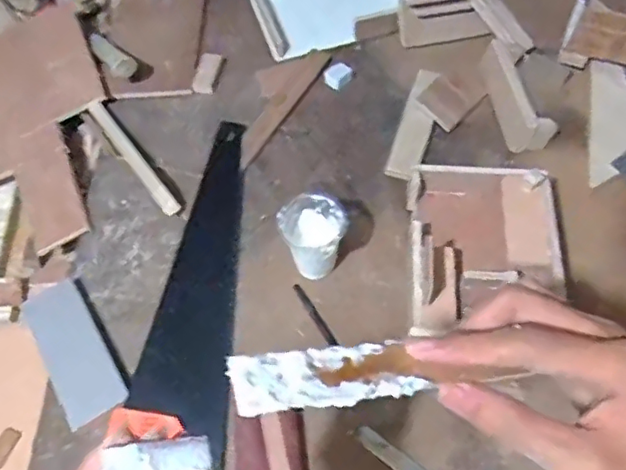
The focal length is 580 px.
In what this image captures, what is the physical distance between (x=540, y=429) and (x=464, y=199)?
0.409 metres

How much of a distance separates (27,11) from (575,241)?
3.294ft

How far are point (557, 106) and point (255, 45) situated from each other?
1.491ft

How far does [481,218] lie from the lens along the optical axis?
0.621m

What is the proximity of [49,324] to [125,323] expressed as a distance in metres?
0.081

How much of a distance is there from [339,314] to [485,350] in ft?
1.344

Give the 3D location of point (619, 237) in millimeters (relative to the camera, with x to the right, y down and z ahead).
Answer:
(357, 3, 671)

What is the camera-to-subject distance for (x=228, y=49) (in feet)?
2.944

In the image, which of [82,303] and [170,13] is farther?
[170,13]

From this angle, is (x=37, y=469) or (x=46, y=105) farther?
(x=46, y=105)

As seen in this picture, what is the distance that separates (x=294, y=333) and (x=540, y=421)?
0.408m

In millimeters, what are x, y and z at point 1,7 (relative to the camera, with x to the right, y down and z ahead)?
(-578, -422, 1066)

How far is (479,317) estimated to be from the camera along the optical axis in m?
0.282

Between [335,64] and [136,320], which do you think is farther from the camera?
[335,64]

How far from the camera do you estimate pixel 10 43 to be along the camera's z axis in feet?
2.911

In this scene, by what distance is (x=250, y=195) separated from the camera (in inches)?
28.81

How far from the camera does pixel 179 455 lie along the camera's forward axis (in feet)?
0.751

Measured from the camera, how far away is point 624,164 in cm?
70.1

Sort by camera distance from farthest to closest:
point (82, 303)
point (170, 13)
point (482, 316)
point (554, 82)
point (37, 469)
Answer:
point (170, 13)
point (554, 82)
point (82, 303)
point (37, 469)
point (482, 316)

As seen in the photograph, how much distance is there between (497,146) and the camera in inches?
29.74

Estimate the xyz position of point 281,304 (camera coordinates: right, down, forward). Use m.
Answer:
(-0.036, 0.079, 0.653)

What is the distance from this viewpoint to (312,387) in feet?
0.763

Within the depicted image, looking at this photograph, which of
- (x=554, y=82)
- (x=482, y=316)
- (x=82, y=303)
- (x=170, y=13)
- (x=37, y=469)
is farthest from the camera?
(x=170, y=13)
